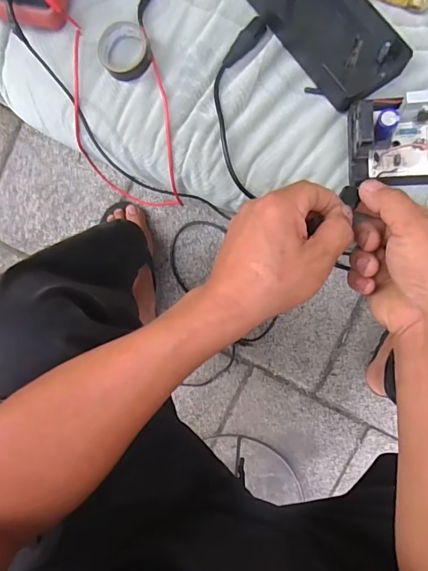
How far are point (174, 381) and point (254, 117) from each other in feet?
0.89

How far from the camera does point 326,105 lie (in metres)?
0.41

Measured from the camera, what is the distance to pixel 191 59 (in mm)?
411

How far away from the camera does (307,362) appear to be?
801 millimetres

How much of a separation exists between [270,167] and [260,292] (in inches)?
6.60

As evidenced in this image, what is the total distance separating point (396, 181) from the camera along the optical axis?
389mm

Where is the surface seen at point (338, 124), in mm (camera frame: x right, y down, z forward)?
(122, -157, 404)

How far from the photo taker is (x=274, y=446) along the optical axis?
2.695 ft

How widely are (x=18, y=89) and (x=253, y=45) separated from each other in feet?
0.83

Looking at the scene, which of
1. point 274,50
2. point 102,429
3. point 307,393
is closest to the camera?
point 102,429

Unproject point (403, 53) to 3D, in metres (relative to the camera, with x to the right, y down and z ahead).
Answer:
(0.176, -0.216, 0.386)

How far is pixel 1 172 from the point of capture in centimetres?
82.9

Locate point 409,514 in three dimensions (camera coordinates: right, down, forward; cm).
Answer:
(14.8, 17.3, 31.3)

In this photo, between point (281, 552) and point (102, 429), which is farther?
point (281, 552)

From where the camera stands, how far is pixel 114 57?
0.41 m

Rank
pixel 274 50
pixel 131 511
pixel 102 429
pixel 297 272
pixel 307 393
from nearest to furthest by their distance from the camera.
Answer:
pixel 102 429 → pixel 297 272 → pixel 131 511 → pixel 274 50 → pixel 307 393

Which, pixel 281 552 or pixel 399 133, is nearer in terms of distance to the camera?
pixel 281 552

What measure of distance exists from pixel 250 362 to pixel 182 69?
1.828ft

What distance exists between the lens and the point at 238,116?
16.16 inches

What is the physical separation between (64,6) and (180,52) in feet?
0.39

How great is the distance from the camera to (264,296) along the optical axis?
0.983 feet

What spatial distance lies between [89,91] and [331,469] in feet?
2.51

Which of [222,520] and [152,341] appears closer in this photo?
[152,341]
